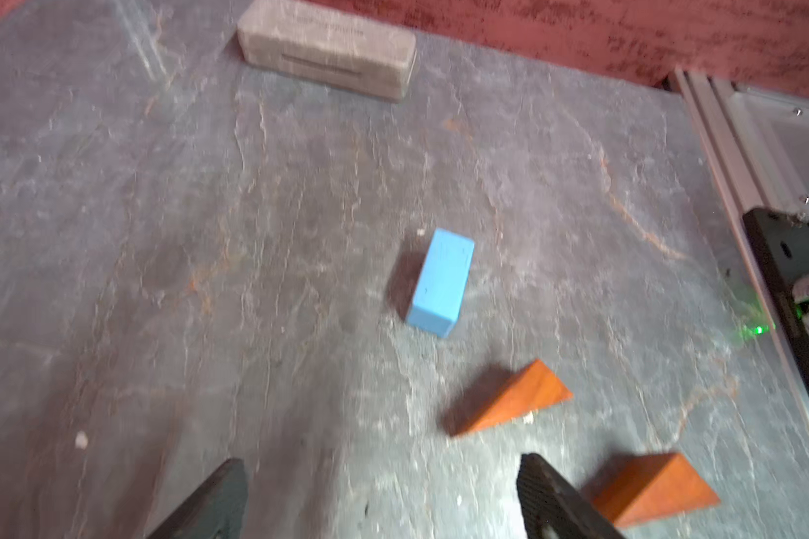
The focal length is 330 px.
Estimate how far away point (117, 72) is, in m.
0.300
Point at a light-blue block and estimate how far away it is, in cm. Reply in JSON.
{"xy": [440, 288], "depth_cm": 20.4}
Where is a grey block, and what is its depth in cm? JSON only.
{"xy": [309, 40], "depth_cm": 29.6}
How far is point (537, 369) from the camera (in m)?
0.184
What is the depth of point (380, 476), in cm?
17.9
